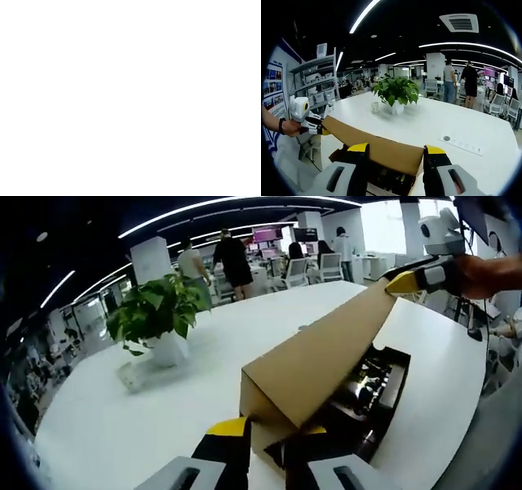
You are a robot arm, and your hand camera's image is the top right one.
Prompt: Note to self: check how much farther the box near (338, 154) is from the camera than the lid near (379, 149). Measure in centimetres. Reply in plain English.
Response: 13.1 cm, approximately.

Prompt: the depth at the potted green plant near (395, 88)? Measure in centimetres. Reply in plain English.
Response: About 58.9 cm from the camera.

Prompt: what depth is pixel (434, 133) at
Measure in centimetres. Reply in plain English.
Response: That's 44.4 cm.

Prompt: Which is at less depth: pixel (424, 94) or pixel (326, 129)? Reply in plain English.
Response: Pixel (326, 129) is closest.

